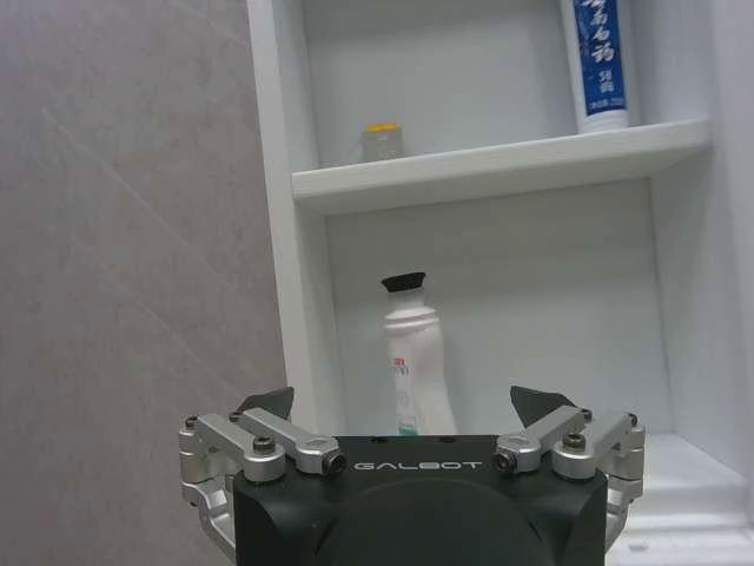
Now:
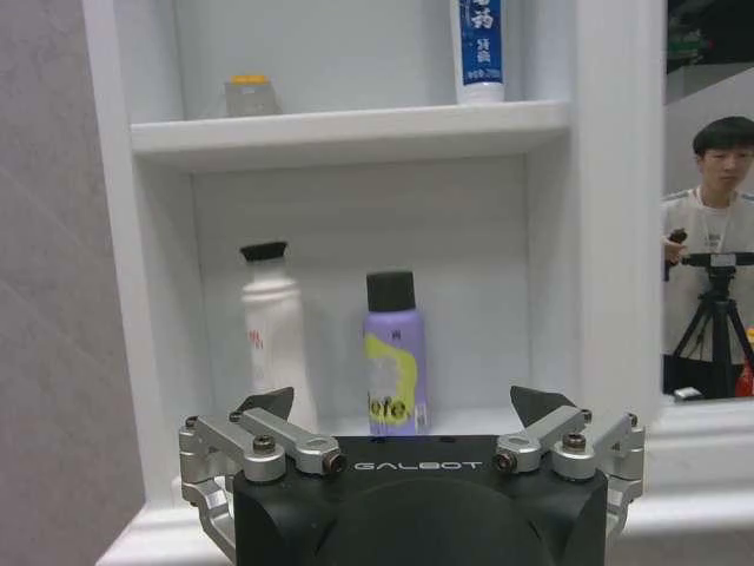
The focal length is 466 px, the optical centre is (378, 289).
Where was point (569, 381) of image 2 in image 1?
[736, 403]
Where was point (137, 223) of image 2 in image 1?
[295, 259]
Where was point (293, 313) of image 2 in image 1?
[435, 339]
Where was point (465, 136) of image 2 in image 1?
[599, 161]
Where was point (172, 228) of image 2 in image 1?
[315, 265]
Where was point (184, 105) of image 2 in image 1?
[317, 156]
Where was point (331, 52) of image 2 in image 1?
[450, 98]
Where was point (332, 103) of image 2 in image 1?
[453, 144]
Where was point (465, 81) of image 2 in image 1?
[589, 112]
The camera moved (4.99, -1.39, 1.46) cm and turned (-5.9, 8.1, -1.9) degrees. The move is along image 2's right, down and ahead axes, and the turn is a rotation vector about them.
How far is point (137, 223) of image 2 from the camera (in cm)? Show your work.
Match in image 1: (295, 259)
Lens distortion: small
Corrected for the turn = (295, 259) rotated by (5.9, -8.1, 1.9) degrees = (225, 204)
Parallax in x = 225 - 137 = 88 px
Pixels from centre = 225 - 378 = -153 px
Depth = (focal length · move right - pixels from centre · move ahead) / parallax = (466 · 4.99 - (-153) · 1.46) / 88 = (2325.34 - (-223.38)) / 88 = 2548.72 / 88 = 29.0 cm
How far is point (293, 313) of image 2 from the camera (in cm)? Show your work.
Match in image 1: (435, 339)
Lens distortion: small
Corrected for the turn = (435, 339) rotated by (5.9, -8.1, 1.9) degrees = (368, 291)
Parallax in x = 368 - 293 = 75 px
Pixels from centre = 368 - 378 = -10 px
Depth = (focal length · move right - pixels from centre · move ahead) / parallax = (466 · 4.99 - (-10) · 1.46) / 75 = (2325.34 - (-14.6)) / 75 = 2339.94 / 75 = 31.2 cm
